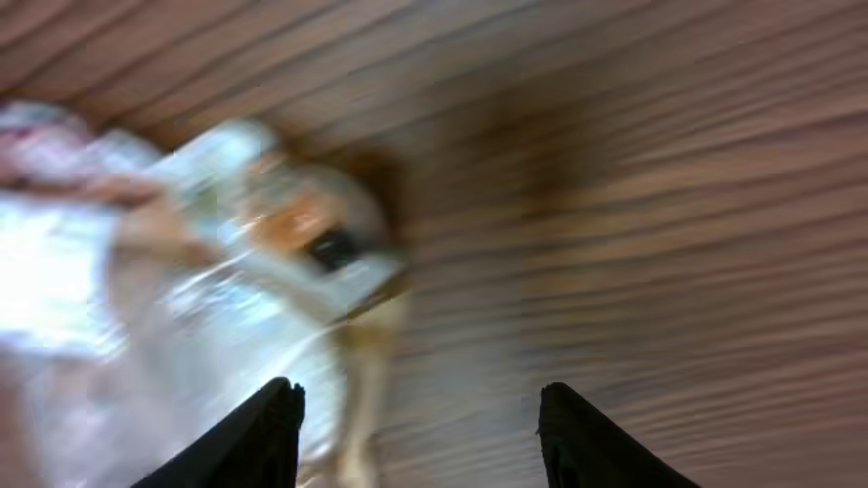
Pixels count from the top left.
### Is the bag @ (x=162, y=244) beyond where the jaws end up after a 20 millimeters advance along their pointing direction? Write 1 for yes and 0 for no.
1

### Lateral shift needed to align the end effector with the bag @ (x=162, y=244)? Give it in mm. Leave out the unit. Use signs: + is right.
-82

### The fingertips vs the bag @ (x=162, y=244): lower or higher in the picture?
lower

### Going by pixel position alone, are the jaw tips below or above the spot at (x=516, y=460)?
above

